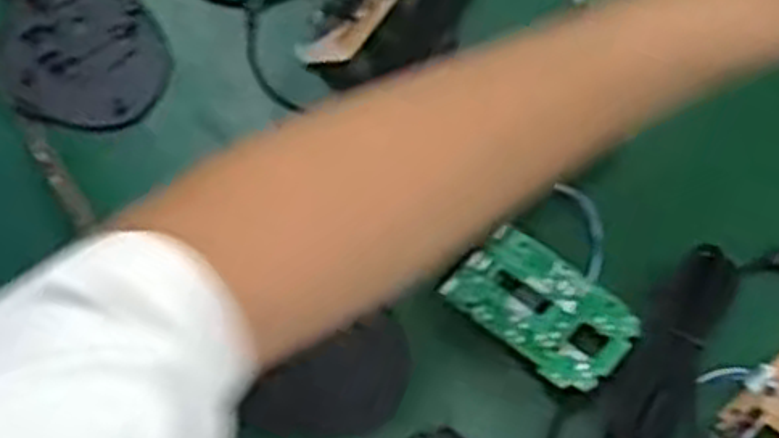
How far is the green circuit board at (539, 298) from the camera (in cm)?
47.6
